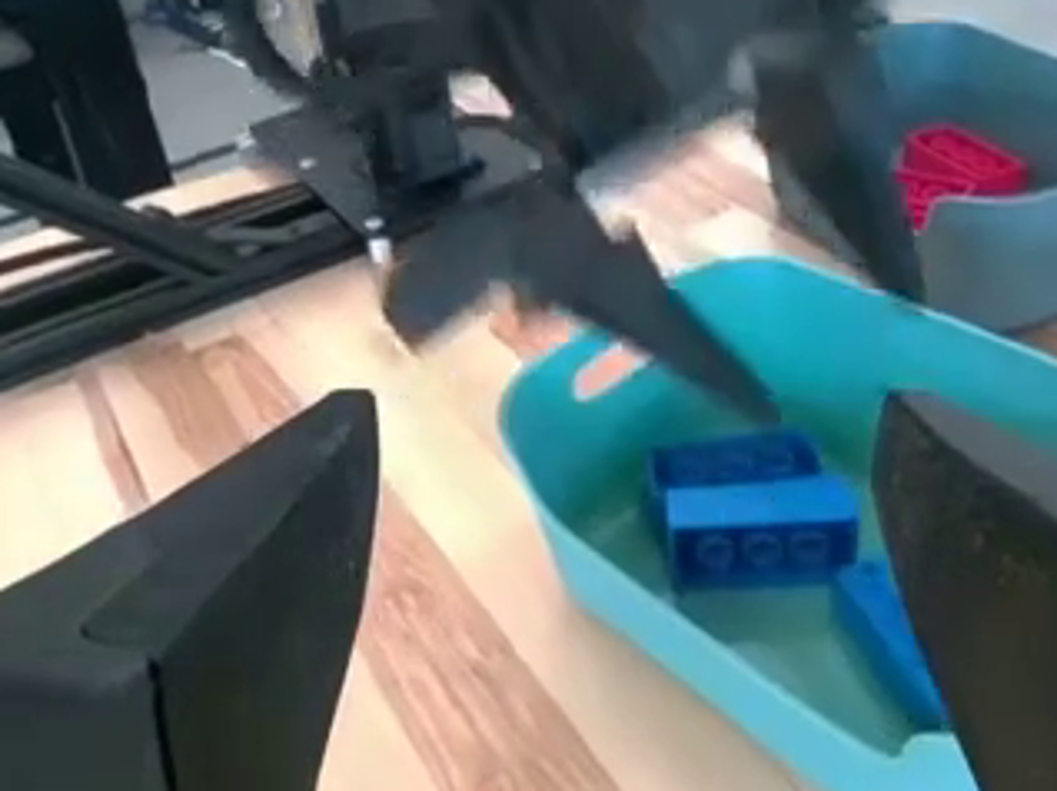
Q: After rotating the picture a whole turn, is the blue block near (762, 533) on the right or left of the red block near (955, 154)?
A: Left.
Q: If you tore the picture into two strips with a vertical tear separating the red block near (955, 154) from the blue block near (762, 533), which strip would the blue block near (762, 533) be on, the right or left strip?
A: Left.
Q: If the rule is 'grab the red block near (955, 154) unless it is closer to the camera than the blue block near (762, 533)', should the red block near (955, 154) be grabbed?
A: Yes.
